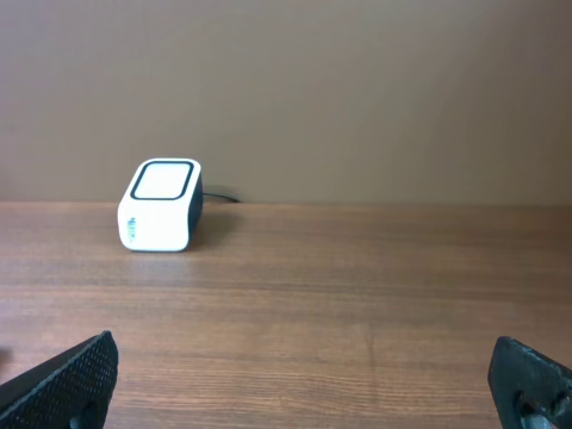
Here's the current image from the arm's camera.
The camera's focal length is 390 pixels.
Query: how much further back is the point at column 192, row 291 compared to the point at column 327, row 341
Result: about 0.073 m
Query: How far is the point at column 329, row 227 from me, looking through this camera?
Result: about 0.562 m
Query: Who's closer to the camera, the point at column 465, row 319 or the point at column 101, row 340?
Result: the point at column 101, row 340
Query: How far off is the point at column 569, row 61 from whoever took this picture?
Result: about 0.532 m
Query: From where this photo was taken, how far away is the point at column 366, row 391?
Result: about 0.303 m
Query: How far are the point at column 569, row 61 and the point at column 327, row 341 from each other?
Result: about 0.531 m
